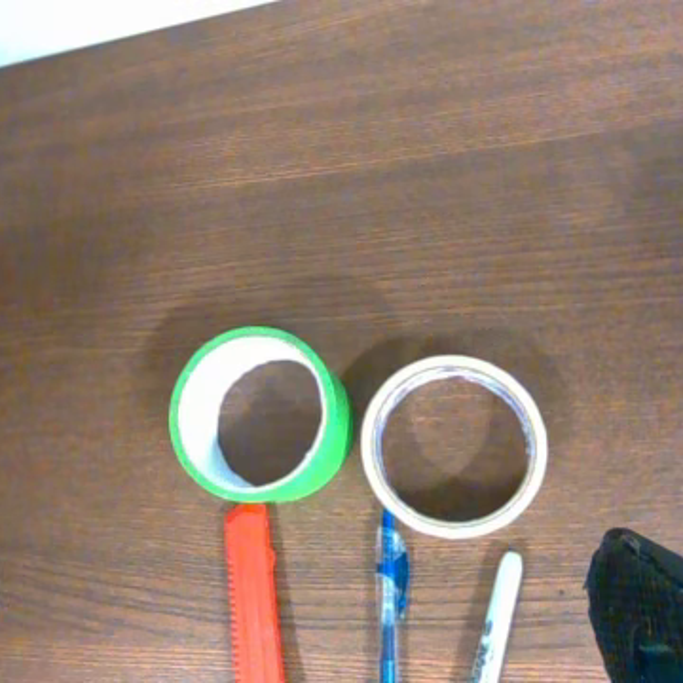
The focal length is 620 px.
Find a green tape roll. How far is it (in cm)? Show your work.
Location: (247, 348)
Edges: (259, 327), (259, 501)
Apparent span = 501 - 327 = 174 px
True span ≈ 8.9 cm
Distance from the camera = focal length × true span / apparent span = 620 × 8.9 / 174 = 31.7 cm
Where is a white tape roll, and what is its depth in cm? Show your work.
Location: (437, 369)
Edges: (361, 446), (545, 446)
Apparent span = 545 - 361 = 184 px
True span ≈ 9.0 cm
Distance from the camera = focal length × true span / apparent span = 620 × 9.0 / 184 = 30.3 cm
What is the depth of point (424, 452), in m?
0.337
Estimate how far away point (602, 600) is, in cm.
9.2
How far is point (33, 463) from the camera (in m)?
0.404
